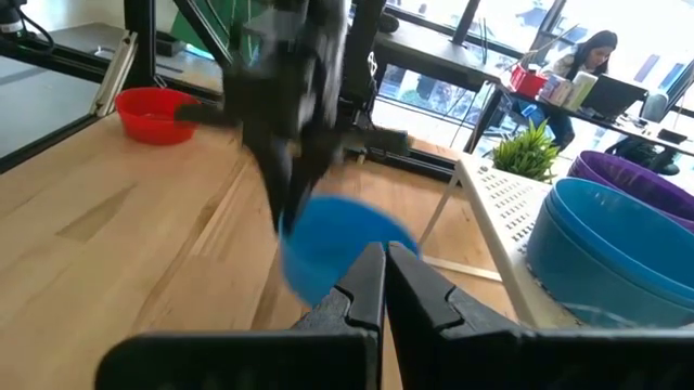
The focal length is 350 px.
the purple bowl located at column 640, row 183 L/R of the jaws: right
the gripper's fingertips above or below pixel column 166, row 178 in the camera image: below
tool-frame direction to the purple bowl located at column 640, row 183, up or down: down
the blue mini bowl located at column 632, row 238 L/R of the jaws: right
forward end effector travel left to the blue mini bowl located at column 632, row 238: 6.0 inches
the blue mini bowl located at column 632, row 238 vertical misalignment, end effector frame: down by 2.9 inches
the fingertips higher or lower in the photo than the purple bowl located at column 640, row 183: lower
